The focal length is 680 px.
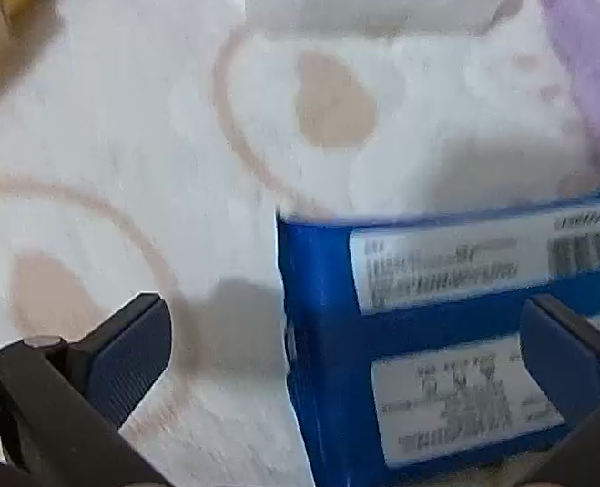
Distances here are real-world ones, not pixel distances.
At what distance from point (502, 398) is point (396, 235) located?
0.06 meters

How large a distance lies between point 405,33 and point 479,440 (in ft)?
0.46

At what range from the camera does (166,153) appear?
20.3cm

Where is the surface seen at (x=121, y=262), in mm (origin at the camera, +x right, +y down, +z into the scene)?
(-51, 6, 192)

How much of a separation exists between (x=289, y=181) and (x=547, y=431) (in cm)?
10.9

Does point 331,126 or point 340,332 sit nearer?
point 340,332

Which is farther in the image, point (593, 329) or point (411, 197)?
point (411, 197)

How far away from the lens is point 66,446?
0.07 metres

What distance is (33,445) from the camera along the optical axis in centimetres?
7.6

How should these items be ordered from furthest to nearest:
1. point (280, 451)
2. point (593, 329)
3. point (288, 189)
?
point (288, 189) → point (280, 451) → point (593, 329)

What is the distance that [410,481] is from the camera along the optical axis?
0.601 ft

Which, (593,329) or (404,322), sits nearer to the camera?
(593,329)

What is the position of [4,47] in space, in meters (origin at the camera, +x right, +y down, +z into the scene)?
(-0.095, -0.059, 0.196)

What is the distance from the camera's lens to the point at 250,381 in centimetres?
19.0

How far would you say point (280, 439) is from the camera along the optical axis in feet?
0.61

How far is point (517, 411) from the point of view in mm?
188

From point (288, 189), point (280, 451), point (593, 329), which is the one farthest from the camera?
point (288, 189)

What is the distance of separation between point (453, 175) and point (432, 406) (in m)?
0.08

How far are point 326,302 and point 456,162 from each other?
0.07 metres

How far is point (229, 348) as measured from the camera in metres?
0.19

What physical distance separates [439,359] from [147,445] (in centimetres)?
8.5

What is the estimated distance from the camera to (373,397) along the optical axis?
18.4 cm

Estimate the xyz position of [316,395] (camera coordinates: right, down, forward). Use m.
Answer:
(0.004, 0.042, 0.183)
